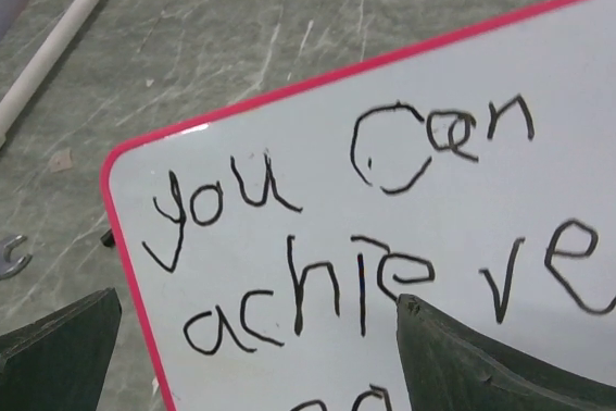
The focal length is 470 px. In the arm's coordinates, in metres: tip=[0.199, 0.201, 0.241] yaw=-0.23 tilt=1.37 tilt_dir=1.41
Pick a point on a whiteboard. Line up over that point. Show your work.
Whiteboard: at (482, 173)
Going straight down, the gripper lands at: (347, 391)
Gap right in the image ≈ 0.091 m
Gap up in the image ≈ 0.097 m
Image right, in the arm's axes = (cos(yaw), sin(yaw)) = (cos(-0.23), sin(-0.23)) = (0.974, -0.228)
Image up, in the arm's axes = (-sin(yaw), cos(yaw)) = (0.228, 0.974)
Move = gap right × image right + gap up × image up = 0.091 × (0.974, -0.228) + 0.097 × (0.228, 0.974) = (0.111, 0.074) m
Target = tip + move = (0.199, 0.201) + (0.111, 0.074) = (0.310, 0.275) m
Length of the move = √(0.111² + 0.074²) = 0.133 m
Lined up to begin with (within 0.02 m)? 0.133 ≥ 0.02, so no
